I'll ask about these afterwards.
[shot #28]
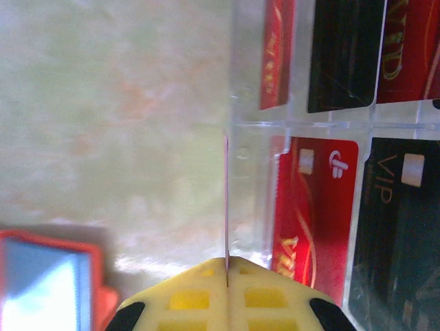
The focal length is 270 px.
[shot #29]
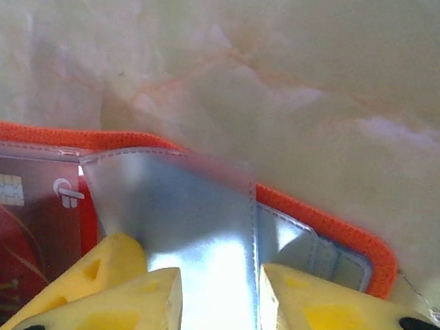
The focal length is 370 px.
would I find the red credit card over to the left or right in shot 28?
right
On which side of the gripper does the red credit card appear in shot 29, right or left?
left
